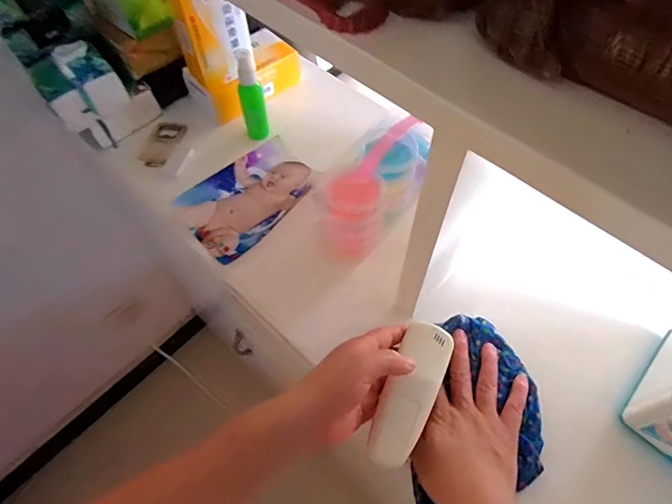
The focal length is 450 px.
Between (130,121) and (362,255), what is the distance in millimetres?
383

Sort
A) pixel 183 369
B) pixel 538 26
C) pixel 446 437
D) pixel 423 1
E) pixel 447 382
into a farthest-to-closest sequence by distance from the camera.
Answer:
1. pixel 183 369
2. pixel 447 382
3. pixel 446 437
4. pixel 423 1
5. pixel 538 26

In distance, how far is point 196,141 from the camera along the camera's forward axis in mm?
638

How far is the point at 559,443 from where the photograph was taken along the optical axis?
431 mm

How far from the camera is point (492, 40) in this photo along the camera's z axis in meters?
0.267

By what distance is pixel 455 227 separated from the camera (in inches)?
20.66

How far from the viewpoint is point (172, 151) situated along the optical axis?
625 mm

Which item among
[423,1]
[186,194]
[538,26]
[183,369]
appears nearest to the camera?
[538,26]

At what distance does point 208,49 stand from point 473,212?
1.301ft

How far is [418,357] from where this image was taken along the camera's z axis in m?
0.410

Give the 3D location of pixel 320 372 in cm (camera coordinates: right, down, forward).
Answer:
(-1.3, 9.8, 37.2)

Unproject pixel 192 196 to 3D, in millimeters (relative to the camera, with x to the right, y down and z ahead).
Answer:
(-181, -70, 565)

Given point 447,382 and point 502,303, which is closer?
point 447,382

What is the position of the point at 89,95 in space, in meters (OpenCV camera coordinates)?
(-0.306, -0.195, 0.552)

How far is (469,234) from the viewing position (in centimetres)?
52.6

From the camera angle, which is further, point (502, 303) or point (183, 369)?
point (183, 369)

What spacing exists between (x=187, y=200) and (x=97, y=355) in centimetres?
77.4

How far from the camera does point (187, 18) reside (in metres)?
0.531

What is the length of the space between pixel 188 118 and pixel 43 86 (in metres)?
0.184

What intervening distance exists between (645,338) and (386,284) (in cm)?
28.2

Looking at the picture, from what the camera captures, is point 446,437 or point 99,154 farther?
point 99,154

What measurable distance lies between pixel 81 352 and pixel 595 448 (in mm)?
1100

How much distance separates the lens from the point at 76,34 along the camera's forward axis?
1.875ft
